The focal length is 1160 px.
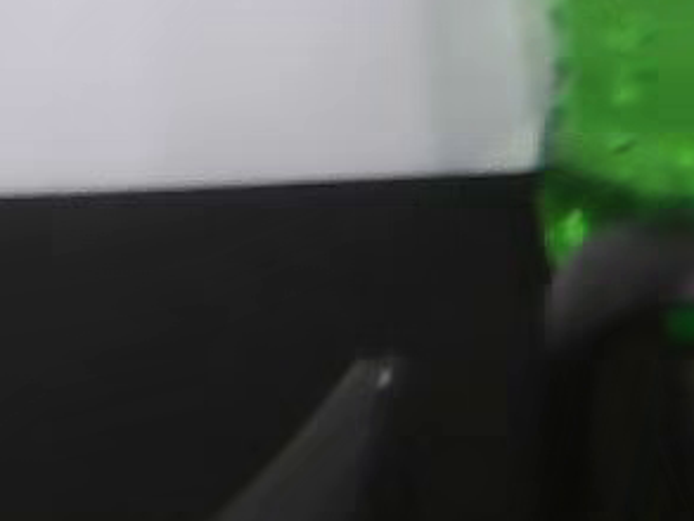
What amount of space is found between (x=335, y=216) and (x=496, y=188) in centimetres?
3.7

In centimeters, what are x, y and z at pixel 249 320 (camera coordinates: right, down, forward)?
(-1.8, 1.1, 23.0)

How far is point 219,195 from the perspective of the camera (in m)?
0.278

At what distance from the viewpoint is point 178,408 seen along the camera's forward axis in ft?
0.686

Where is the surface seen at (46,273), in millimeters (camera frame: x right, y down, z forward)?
(-61, 2, 255)

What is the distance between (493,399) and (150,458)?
5.6 centimetres

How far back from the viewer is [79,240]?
266mm

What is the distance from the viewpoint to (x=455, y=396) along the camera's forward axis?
0.202m

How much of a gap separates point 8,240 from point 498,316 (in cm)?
11.4

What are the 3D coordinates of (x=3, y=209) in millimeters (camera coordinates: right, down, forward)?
(-78, -13, 284)

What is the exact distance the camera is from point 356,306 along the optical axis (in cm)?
23.0

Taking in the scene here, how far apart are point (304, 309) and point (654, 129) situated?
0.254ft

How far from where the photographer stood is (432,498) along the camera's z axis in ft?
0.594

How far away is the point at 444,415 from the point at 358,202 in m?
0.081

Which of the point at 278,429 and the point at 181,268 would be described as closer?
the point at 278,429

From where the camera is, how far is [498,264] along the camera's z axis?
0.779 feet

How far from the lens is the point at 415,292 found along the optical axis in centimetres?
23.1

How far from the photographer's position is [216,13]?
0.261 metres

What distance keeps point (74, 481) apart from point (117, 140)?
10.6cm

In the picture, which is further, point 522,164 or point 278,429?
point 522,164
